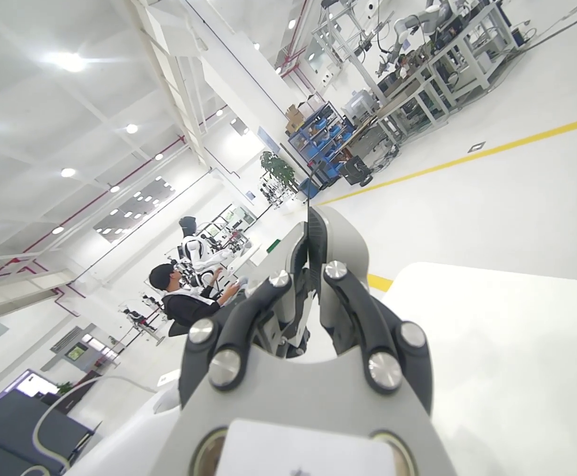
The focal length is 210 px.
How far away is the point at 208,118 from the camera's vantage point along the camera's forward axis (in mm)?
6265

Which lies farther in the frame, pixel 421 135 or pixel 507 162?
pixel 421 135

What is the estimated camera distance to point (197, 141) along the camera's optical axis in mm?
6171

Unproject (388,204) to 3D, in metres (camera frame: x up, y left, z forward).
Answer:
(0.403, -1.184, 2.342)

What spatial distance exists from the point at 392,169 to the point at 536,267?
8.141 ft

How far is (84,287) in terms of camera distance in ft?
19.335

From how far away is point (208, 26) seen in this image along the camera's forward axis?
3.664m

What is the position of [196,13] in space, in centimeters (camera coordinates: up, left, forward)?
(400.2, 162.3, 355.7)

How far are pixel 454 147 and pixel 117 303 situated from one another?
25.622 feet

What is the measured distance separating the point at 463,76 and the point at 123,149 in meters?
7.106

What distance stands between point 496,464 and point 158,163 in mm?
7805

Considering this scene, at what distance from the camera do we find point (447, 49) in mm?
2330

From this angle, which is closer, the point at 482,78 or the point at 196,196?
the point at 482,78

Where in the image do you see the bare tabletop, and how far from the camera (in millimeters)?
(482,326), 311 millimeters

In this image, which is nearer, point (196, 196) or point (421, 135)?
point (421, 135)

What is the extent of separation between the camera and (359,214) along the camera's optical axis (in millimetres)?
2774

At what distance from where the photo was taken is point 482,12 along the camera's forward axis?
88.46 inches

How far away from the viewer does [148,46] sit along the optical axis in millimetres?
3799

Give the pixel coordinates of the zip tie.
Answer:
(308, 194)
